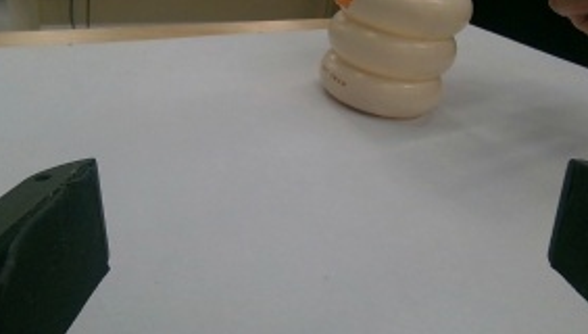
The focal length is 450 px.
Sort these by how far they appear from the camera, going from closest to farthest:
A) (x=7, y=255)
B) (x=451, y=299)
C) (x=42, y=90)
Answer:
1. (x=7, y=255)
2. (x=451, y=299)
3. (x=42, y=90)

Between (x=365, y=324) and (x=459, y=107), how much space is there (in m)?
0.280

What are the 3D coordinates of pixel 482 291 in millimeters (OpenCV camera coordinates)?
(90, 59, 218)

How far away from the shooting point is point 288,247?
8.66 inches

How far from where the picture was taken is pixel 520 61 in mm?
573

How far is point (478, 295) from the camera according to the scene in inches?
8.50

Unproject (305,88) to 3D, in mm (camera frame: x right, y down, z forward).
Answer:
(9, -67, 389)

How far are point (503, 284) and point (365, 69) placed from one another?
184 mm

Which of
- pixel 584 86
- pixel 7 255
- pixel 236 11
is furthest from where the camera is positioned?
pixel 236 11

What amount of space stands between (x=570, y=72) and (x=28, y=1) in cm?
150.8

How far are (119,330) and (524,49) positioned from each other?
637mm

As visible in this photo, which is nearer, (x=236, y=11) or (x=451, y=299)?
(x=451, y=299)

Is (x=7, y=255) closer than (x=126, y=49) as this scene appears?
Yes

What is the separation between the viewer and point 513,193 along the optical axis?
301 mm

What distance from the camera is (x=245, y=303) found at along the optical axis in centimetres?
18.7

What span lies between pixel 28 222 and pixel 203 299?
128 millimetres

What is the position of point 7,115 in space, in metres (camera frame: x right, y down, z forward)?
(-0.178, -0.032, 0.274)

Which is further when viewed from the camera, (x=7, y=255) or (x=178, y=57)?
(x=178, y=57)

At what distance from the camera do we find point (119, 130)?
28.3 cm

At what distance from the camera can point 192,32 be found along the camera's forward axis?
49.9cm

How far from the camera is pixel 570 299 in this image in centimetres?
22.4

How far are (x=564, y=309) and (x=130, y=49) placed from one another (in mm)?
372

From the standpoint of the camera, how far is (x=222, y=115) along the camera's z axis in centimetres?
32.2
